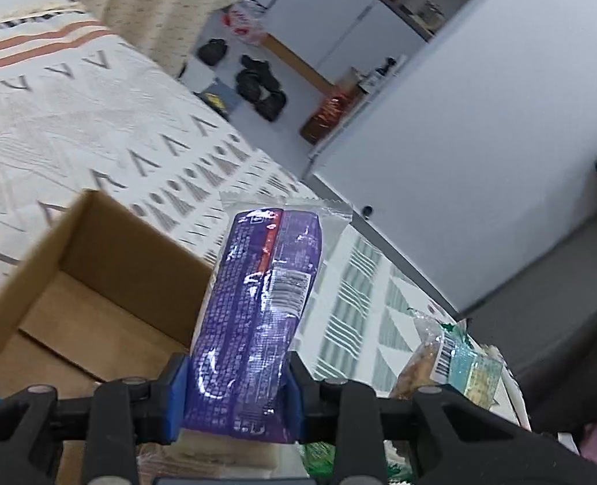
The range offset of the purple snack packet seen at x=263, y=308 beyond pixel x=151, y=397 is 5 cm.
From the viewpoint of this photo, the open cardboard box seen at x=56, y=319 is 28 cm away.
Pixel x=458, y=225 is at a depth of 166 cm.
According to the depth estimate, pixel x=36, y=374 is 25 cm from the camera.
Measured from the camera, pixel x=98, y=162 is 43 cm away.
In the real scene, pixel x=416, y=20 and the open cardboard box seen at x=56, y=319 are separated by 299 cm, point to point.
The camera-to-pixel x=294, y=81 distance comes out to 243 cm.
